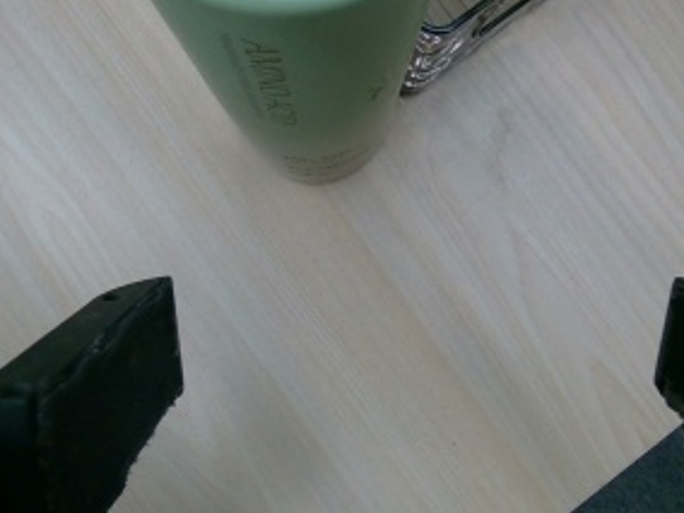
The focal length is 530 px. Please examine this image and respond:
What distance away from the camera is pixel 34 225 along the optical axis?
0.28 m

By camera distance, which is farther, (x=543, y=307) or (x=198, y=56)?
(x=543, y=307)

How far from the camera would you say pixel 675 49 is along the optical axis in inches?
11.21

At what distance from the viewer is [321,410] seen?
0.28m

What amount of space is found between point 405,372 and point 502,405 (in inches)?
2.21

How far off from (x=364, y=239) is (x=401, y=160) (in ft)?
0.15

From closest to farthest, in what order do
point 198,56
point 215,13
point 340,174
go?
1. point 215,13
2. point 198,56
3. point 340,174

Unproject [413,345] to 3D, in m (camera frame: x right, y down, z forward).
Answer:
(0.039, 0.048, 0.279)

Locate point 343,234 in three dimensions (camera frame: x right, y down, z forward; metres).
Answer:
(0.001, -0.011, 0.280)

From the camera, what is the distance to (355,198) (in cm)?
28.1

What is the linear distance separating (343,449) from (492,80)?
215 mm

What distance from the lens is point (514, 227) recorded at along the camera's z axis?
281mm

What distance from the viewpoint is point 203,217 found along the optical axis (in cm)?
28.0

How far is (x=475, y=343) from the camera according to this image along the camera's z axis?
10.99 inches

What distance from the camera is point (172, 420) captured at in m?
0.28

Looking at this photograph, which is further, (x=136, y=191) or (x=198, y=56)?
(x=136, y=191)

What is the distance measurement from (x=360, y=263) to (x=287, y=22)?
0.18 metres

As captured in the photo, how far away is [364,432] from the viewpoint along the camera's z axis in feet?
0.91

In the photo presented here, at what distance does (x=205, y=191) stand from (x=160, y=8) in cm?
16.6

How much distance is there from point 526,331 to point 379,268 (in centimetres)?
8.7

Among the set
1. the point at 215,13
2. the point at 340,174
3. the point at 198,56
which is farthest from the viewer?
the point at 340,174

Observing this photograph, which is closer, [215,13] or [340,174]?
[215,13]

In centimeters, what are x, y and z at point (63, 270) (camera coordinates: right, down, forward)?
(-14.3, 0.8, 27.9)
